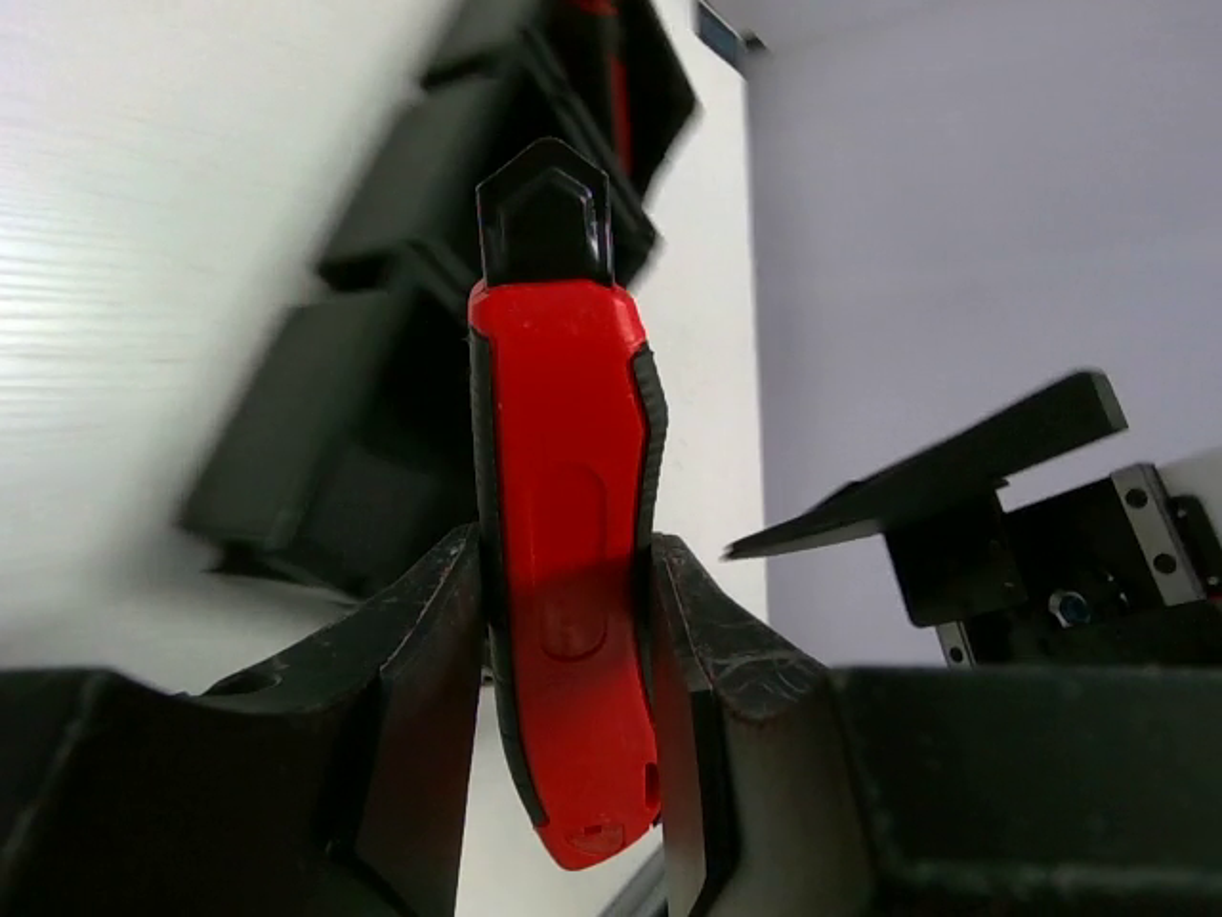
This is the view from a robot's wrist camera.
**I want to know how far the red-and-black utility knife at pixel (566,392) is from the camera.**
4.6 inches.

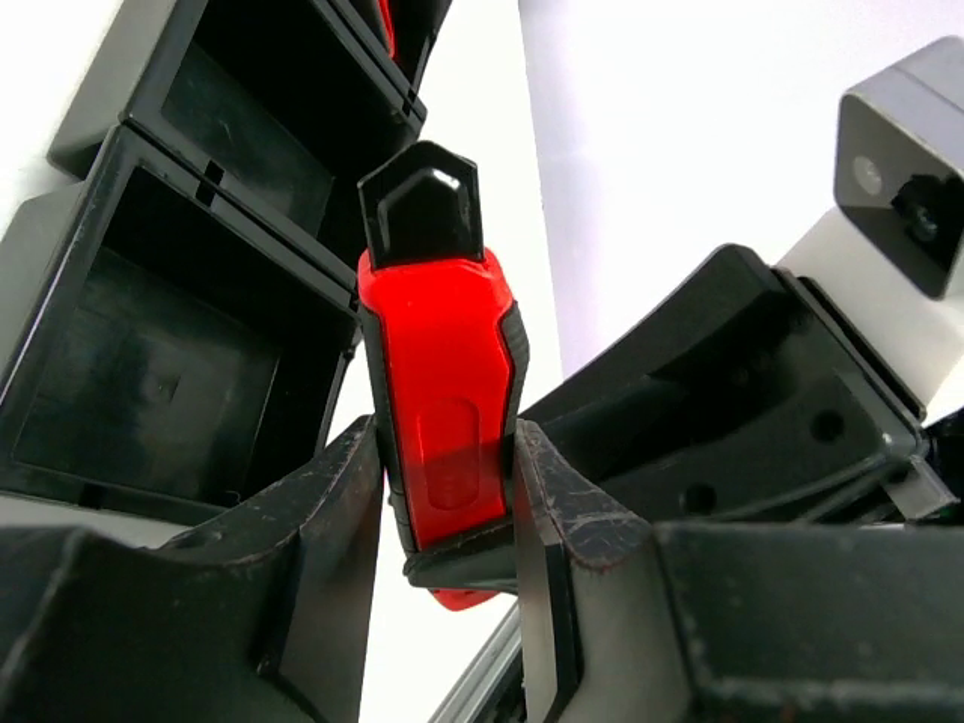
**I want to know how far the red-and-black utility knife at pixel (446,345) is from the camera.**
4.4 inches.

